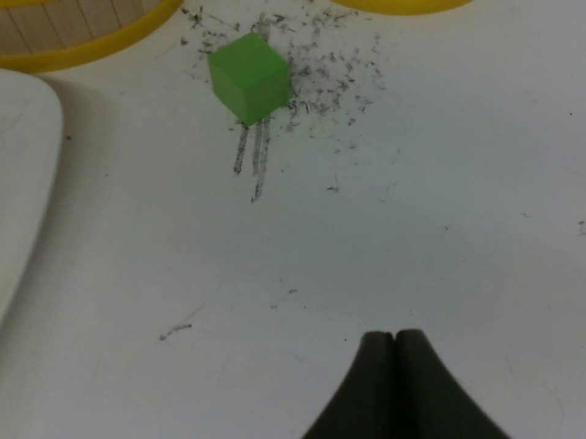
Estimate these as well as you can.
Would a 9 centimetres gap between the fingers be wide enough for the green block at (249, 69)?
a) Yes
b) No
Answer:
a
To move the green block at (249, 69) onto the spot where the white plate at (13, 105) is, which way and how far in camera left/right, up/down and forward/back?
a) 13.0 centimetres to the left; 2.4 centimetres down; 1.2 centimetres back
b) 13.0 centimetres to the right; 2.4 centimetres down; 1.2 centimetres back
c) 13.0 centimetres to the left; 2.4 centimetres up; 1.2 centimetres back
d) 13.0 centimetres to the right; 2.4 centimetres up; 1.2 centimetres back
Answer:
a
